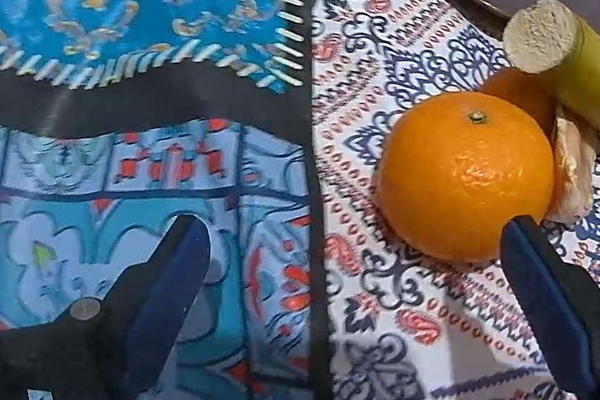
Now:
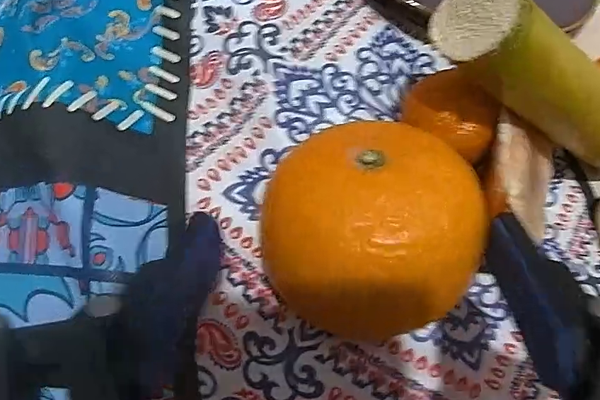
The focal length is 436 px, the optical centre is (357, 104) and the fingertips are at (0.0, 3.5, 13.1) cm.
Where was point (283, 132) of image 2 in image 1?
[392, 99]
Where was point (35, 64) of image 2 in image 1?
[177, 30]
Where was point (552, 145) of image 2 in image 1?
[598, 134]
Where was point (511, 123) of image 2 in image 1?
[564, 116]
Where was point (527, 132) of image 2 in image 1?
[577, 124]
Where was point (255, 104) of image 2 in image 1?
[368, 76]
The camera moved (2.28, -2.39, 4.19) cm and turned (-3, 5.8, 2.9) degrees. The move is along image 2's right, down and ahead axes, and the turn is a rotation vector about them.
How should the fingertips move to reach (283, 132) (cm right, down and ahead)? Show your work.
Match in image 1: (392, 99)
Lens distortion: small
With the camera's turn undone = (392, 99) rotated by (3, -5.8, -2.9) degrees = (347, 76)
Disparity in x = 347 - 283 = 64 px
Pixels from centre = 347 - 357 = -10 px
Depth = (focal length * move right - pixels from centre * move ahead) / disparity = (436 * 2.28 - (-10) * 4.19) / 64 = (994.08 - (-41.9)) / 64 = 1035.98 / 64 = 16.2 cm
Right of the camera = (x - centre x) * depth / focal length = (283 - 357) * 16.2 / 436 = -2.7 cm
Down from the camera = (y - centre y) * depth / focal length = (132 - 104) * 16.2 / 436 = 1.0 cm
From the fingertips = (right, down, depth) - fingertips = (-2.7, 1.0, 16.2) - (0.0, 3.5, 13.1) = (-2.7, -2.5, 3.1) cm
Between the fingers? no
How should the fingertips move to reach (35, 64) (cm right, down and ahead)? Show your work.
Match in image 1: (177, 30)
Lens distortion: too large to triangulate
Depth ≈ 13.6 cm
Right of the camera ≈ -12.6 cm
Down from the camera ≈ -1.6 cm
From the fingertips = (right, down, depth) - fingertips = (-12.6, -1.6, 13.6) - (0.0, 3.5, 13.1) = (-12.6, -5.1, 0.5) cm
Between the fingers? no
